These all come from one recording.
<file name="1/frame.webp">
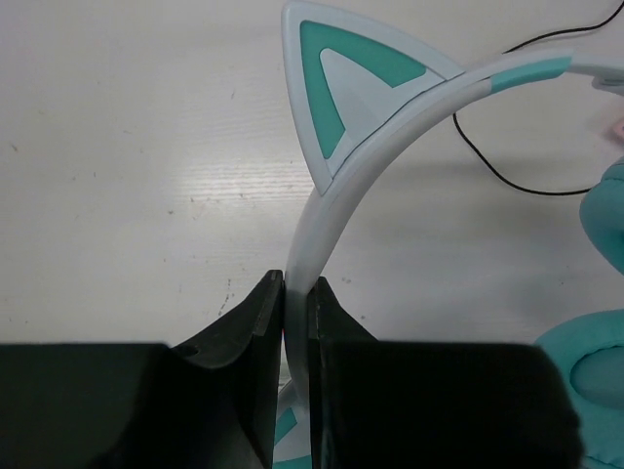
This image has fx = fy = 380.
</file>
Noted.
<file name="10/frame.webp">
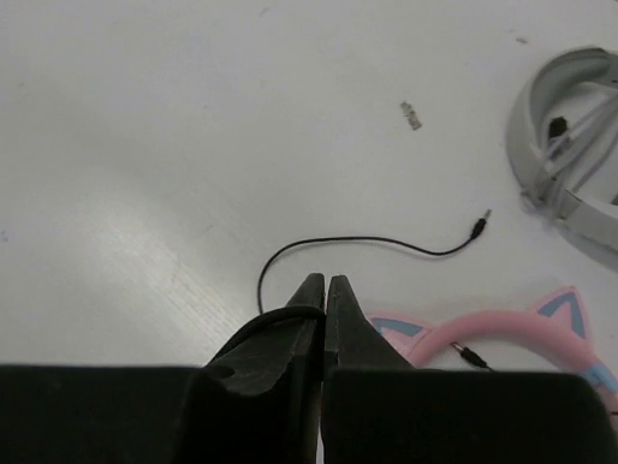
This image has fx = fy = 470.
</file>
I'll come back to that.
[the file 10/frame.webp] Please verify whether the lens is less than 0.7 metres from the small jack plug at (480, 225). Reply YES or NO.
YES

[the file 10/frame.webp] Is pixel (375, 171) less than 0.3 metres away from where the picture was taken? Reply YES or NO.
NO

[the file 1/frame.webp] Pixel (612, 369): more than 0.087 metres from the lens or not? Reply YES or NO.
YES

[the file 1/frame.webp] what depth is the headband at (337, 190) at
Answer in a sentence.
The photo places the headband at (337, 190) at a depth of 0.118 metres.

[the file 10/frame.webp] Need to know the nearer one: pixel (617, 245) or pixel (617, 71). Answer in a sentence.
Between pixel (617, 245) and pixel (617, 71), the one closer to the camera is pixel (617, 245).

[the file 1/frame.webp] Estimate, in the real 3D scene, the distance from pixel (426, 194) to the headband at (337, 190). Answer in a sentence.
A string stretched from pixel (426, 194) to the headband at (337, 190) would measure 0.264 metres.

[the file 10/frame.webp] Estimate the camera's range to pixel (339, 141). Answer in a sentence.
The depth of pixel (339, 141) is 0.404 metres.

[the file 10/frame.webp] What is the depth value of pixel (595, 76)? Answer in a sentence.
Pixel (595, 76) has a depth from the camera of 0.425 metres.

